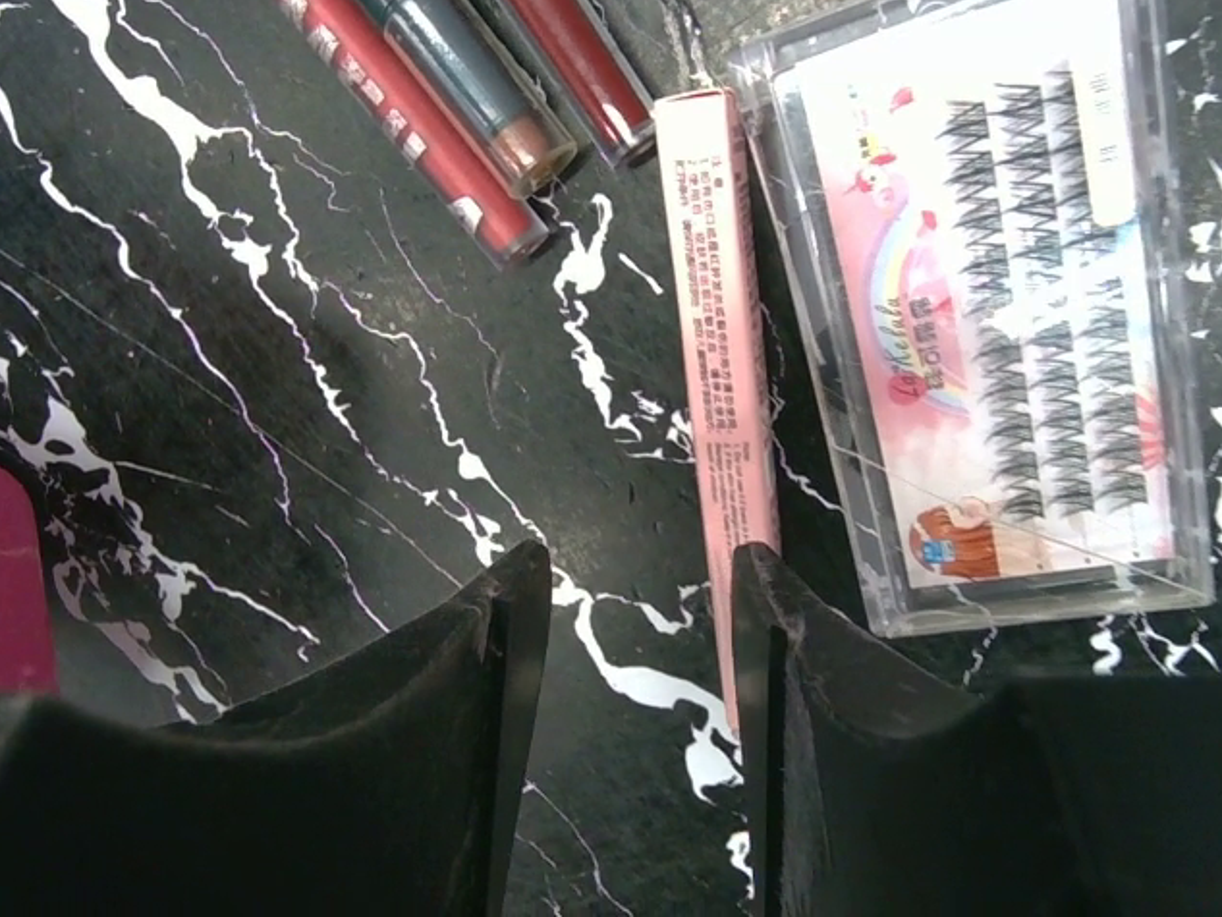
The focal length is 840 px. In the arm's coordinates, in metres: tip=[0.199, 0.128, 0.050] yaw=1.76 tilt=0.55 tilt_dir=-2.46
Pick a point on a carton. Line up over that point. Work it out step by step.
Carton: pixel (719, 338)
Spot straight below the gripper: (691, 476)
Offset right in the image ≈ 0.010 m
Offset up in the image ≈ 0.037 m
Image right, in the arm's axes = (cos(yaw), sin(yaw)) = (cos(1.76), sin(1.76)) = (-0.188, 0.982)
Image up, in the arm's axes = (-sin(yaw), cos(yaw)) = (-0.982, -0.188)
Move = offset right × image right + offset up × image up = 0.010 × (-0.188, 0.982) + 0.037 × (-0.982, -0.188) = (-0.038, 0.003) m
Goal = tip + move = (0.199, 0.128) + (-0.038, 0.003) = (0.161, 0.131) m
Length of the move = √((-0.038)² + 0.003²) = 0.038 m
Lined up to begin with (within 0.02 m)? 0.038 ≥ 0.02, so no
